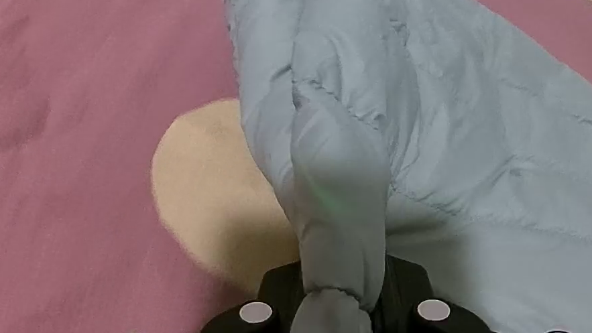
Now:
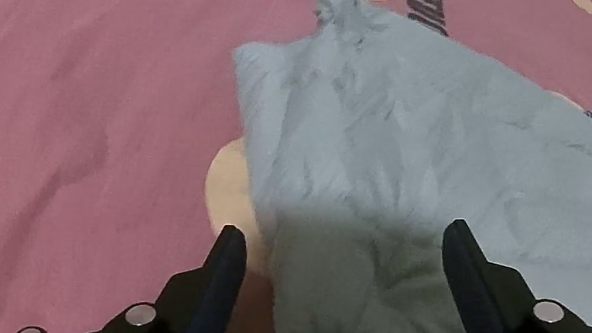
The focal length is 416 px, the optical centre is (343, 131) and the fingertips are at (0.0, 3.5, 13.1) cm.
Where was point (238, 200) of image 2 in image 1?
[189, 178]
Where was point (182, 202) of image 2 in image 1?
[121, 179]
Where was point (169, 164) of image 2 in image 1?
[111, 135]
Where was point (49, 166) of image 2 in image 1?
out of view
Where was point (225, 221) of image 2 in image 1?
[174, 203]
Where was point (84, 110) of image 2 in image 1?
[26, 75]
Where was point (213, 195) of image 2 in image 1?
[160, 173]
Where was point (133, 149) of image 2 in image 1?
[73, 119]
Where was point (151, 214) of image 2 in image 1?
[84, 193]
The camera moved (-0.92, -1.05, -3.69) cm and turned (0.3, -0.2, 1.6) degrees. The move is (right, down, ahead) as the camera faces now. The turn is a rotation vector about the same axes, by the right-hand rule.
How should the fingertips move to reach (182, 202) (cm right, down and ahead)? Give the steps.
Same point in image 1: (121, 179)
Lens distortion: too large to triangulate
Estimated depth ≈ 17.6 cm
Right of the camera ≈ -7.3 cm
Down from the camera ≈ 3.2 cm
From the fingertips = (right, down, depth) - fingertips = (-7.3, 3.2, 17.6) - (0.0, 3.5, 13.1) = (-7.3, -0.3, 4.5) cm
Between the fingers? no
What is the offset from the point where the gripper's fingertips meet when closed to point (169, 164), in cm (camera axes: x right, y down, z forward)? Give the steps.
Same point in image 1: (111, 135)
Lens distortion: too large to triangulate
Estimated depth ≈ 18.6 cm
Right of the camera ≈ -8.3 cm
Down from the camera ≈ 1.6 cm
From the fingertips = (right, down, depth) - fingertips = (-8.3, 1.6, 18.6) - (0.0, 3.5, 13.1) = (-8.3, -1.9, 5.5) cm
Between the fingers? no
